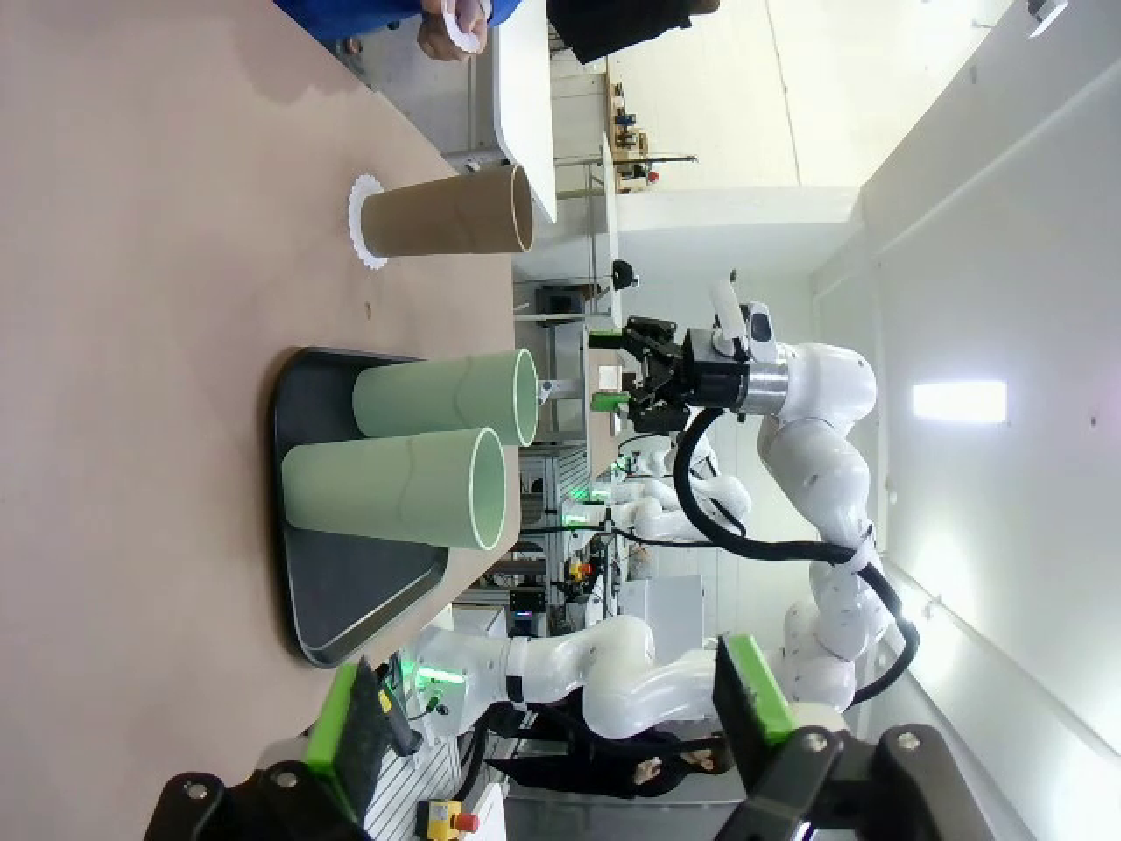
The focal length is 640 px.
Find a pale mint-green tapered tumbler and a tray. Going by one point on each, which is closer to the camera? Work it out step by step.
Pale mint-green tapered tumbler: at (430, 489), depth ≈ 40.8 cm
Tray: at (344, 586), depth ≈ 53.3 cm
Compare the depths: 40.8 < 53.3
Closer to the camera: pale mint-green tapered tumbler
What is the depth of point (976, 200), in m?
2.559
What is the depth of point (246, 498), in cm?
40.9
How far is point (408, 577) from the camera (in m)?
0.673
